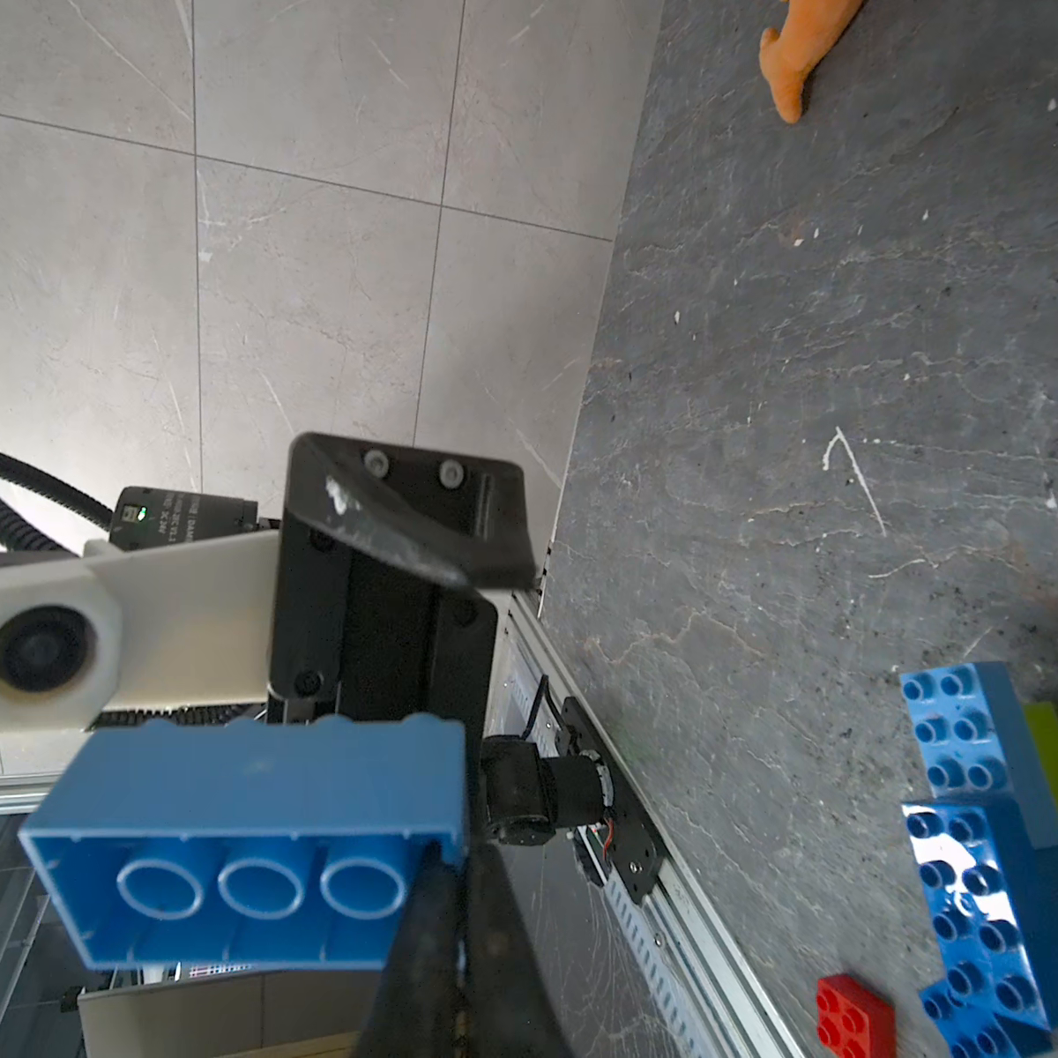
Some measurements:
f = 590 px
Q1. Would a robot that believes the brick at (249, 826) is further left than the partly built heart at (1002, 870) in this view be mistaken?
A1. no

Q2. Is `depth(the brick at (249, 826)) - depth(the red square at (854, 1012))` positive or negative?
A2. negative

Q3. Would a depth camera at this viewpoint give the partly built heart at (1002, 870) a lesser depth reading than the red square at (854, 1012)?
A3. yes

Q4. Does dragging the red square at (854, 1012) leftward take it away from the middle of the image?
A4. no

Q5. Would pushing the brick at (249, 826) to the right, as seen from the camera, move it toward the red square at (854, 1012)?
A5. yes

